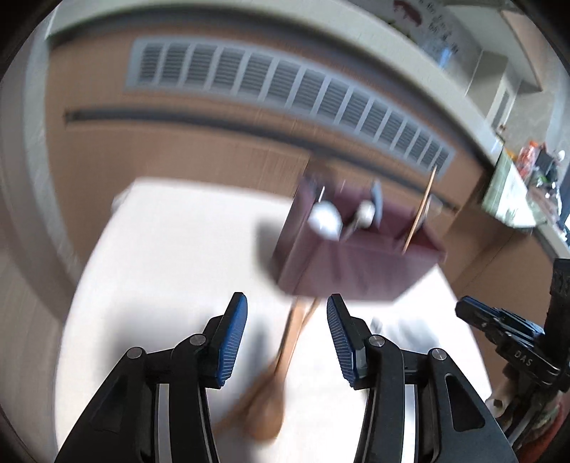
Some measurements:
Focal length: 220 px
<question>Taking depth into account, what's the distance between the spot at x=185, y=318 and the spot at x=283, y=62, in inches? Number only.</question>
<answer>12.4</answer>
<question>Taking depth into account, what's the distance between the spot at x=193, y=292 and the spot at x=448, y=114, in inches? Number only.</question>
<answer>18.6</answer>
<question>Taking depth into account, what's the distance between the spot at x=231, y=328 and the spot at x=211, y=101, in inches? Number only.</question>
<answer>11.0</answer>
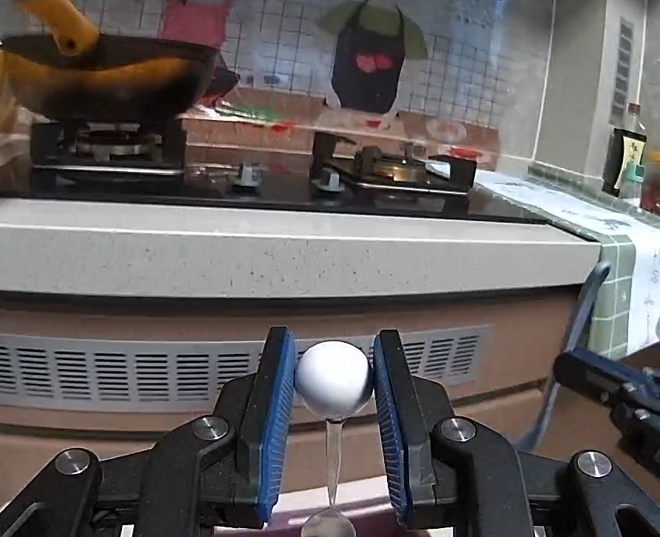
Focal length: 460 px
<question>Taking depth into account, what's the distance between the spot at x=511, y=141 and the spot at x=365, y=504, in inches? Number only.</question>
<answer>39.8</answer>
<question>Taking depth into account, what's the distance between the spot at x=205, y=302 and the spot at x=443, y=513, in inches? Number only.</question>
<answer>13.1</answer>
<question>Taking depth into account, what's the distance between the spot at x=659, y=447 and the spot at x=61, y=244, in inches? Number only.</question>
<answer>14.6</answer>
